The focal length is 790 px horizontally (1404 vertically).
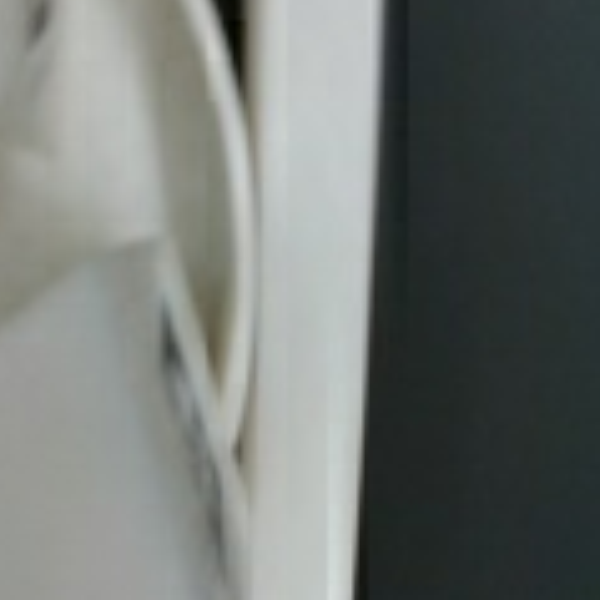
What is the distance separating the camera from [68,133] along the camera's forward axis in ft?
0.51

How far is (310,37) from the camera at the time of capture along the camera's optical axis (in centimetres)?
14.0

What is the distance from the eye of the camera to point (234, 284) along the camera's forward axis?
0.15 metres

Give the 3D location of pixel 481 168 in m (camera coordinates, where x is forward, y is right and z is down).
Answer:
(0.182, 0.040, -0.016)

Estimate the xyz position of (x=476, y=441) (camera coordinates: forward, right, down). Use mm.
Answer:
(193, 41, 19)

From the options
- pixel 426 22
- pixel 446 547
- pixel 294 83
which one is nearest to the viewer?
pixel 294 83

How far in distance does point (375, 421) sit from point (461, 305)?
2.4 cm

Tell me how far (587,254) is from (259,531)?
0.09m

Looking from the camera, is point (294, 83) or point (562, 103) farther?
point (562, 103)

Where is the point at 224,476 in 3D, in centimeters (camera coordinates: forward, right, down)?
(12.8, -1.2, 1.6)

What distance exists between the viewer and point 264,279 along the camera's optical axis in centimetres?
14.6

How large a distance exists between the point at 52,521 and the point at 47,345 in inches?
0.42

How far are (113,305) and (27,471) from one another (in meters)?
0.01

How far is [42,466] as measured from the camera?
7.8cm

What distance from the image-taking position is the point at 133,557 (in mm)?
81

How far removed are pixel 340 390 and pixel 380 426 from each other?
0.04 m

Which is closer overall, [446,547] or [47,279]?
[47,279]

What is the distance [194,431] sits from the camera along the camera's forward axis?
0.11 m

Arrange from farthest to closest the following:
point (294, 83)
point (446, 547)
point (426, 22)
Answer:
1. point (446, 547)
2. point (426, 22)
3. point (294, 83)

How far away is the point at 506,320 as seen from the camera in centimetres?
18.9

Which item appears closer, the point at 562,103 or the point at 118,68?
the point at 118,68

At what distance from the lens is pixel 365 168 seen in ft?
0.48
